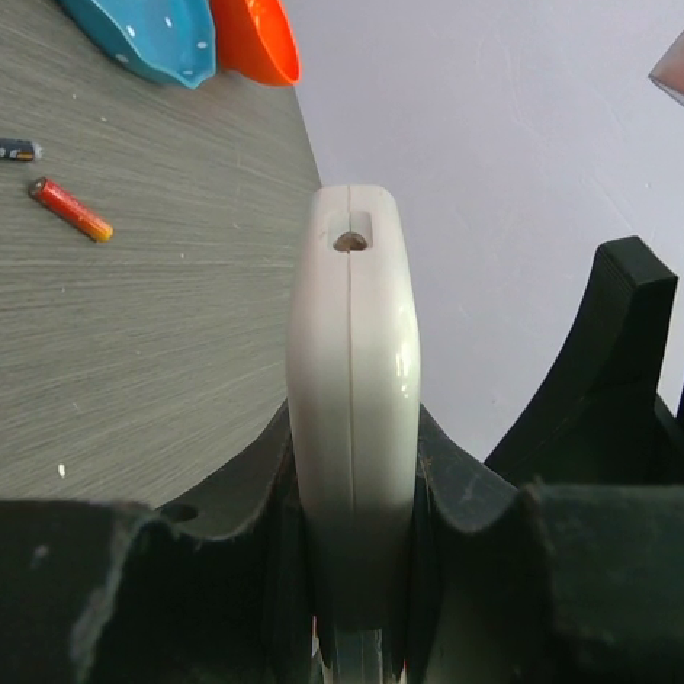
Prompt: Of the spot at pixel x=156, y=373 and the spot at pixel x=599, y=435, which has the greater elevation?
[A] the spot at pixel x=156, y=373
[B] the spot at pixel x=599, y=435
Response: [B] the spot at pixel x=599, y=435

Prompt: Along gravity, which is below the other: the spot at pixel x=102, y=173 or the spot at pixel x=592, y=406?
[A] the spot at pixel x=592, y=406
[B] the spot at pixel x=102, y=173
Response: [B] the spot at pixel x=102, y=173

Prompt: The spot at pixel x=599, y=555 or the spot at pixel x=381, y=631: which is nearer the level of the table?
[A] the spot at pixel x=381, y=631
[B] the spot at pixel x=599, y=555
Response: [A] the spot at pixel x=381, y=631

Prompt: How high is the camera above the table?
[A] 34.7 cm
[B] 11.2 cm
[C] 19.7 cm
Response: [C] 19.7 cm

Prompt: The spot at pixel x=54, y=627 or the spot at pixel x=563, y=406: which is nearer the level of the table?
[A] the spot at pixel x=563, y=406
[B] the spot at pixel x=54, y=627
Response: [B] the spot at pixel x=54, y=627

